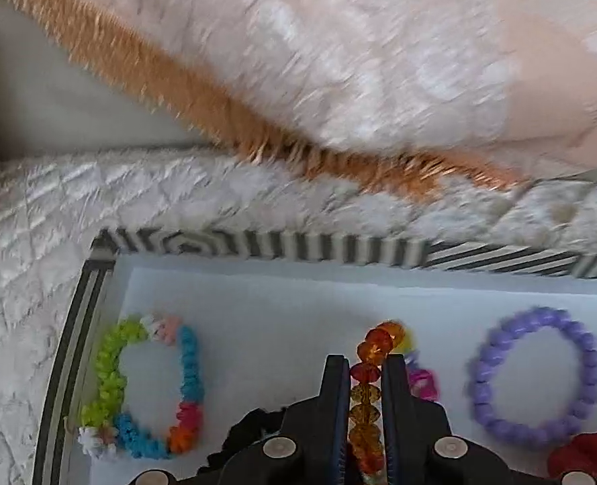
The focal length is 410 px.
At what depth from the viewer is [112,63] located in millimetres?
212

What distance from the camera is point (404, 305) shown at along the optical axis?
0.585 feet

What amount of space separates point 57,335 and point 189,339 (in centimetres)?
8.9

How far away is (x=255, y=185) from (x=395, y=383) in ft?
0.543

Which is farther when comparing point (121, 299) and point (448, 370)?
point (121, 299)

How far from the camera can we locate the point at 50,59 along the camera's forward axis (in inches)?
9.17

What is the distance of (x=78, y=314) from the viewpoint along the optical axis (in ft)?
0.521

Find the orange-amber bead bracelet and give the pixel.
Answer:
[374,348]

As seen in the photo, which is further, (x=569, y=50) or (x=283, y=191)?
(x=283, y=191)

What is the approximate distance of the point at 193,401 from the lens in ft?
0.514

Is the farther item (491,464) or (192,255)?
(192,255)

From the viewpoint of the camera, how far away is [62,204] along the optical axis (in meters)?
0.260

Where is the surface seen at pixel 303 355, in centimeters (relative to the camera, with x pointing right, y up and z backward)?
(0.2, -4.8, -17.0)

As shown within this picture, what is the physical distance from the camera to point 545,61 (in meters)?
0.136

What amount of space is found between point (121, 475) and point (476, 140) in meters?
0.215

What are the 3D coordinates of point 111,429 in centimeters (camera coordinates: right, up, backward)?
(-8.2, -7.6, -14.9)

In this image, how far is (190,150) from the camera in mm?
276

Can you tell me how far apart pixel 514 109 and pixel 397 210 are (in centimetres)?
9.1
